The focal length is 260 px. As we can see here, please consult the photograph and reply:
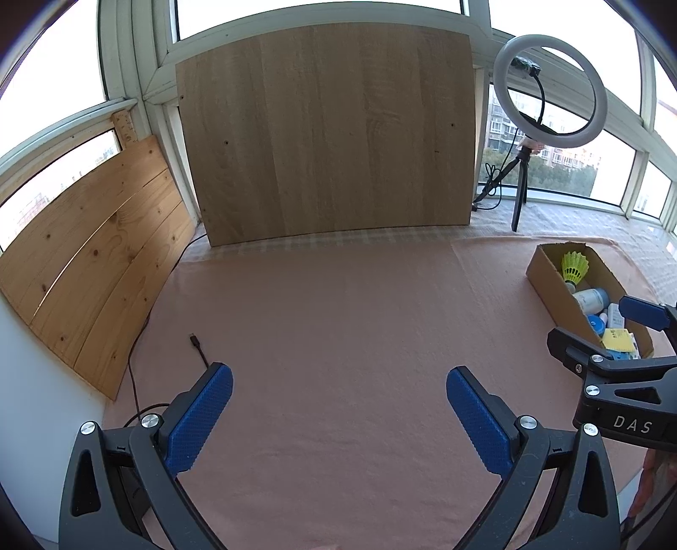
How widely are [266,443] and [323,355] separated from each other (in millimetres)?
129

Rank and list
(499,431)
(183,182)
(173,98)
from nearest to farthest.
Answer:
(499,431) → (173,98) → (183,182)

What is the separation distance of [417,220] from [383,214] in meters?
0.071

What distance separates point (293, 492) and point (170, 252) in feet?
1.632

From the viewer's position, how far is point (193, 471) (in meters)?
0.208

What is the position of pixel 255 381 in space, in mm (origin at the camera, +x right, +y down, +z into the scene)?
(-104, 116, 294)

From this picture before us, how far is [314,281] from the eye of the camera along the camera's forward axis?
0.409 meters

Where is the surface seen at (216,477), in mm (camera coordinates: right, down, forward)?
(-136, 208, 207)

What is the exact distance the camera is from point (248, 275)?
43.2 centimetres

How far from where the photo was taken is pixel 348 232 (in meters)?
0.498

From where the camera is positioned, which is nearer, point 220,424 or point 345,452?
point 345,452

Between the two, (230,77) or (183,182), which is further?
(183,182)

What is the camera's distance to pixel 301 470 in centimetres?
21.7

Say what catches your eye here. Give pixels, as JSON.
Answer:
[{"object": "shuttlecock", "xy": [574, 267]}]

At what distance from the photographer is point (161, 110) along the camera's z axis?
365 mm

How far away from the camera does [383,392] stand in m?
0.274

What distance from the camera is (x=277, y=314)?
1.203ft

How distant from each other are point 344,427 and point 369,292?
0.646 feet
